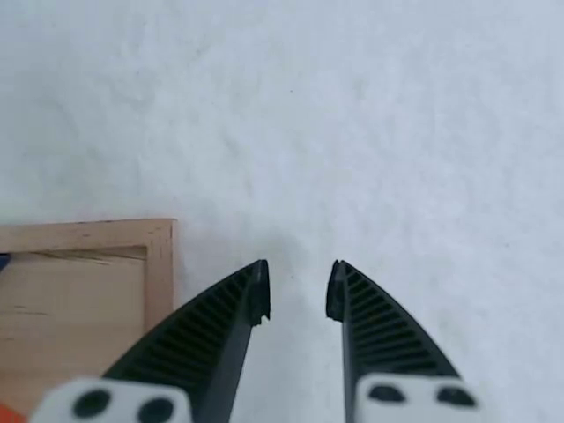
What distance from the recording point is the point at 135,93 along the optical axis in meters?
0.15

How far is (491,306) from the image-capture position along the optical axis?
15.0cm

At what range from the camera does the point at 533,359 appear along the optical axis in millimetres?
149

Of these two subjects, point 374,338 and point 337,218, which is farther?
point 337,218

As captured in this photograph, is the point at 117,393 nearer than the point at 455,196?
Yes

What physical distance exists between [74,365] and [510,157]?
17.9 centimetres

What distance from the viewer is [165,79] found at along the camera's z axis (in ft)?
0.49

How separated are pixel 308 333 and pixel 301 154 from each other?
67 millimetres

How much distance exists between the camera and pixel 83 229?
14.4 centimetres

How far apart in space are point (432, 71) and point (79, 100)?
0.13 m

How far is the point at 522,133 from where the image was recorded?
0.15 meters

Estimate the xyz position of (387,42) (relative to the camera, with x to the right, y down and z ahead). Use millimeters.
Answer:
(37, -65, 153)

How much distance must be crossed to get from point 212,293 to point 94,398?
0.04 metres

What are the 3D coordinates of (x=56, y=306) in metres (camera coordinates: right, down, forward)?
(-0.085, 0.034, 0.145)

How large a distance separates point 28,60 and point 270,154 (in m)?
0.10

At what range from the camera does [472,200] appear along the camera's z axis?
0.495 ft

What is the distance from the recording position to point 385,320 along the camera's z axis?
0.10 m

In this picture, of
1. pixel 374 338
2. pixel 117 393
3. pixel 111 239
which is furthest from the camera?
pixel 111 239

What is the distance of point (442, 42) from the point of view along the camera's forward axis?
0.15m

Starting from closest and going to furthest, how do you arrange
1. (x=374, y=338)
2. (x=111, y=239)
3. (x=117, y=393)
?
(x=117, y=393) → (x=374, y=338) → (x=111, y=239)

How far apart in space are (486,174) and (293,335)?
0.312 feet

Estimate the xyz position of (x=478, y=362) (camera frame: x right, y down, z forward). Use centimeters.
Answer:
(7.0, 5.6, 14.9)

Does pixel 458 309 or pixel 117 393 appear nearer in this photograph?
pixel 117 393
